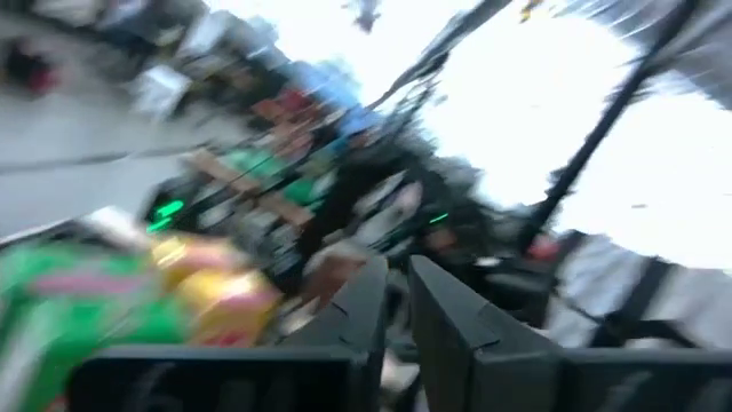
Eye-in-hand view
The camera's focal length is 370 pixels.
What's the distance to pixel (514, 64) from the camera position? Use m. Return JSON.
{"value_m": 4.75}
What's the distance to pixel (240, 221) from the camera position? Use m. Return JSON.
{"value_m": 2.48}
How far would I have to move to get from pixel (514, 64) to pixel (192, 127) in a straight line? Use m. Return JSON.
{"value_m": 4.33}
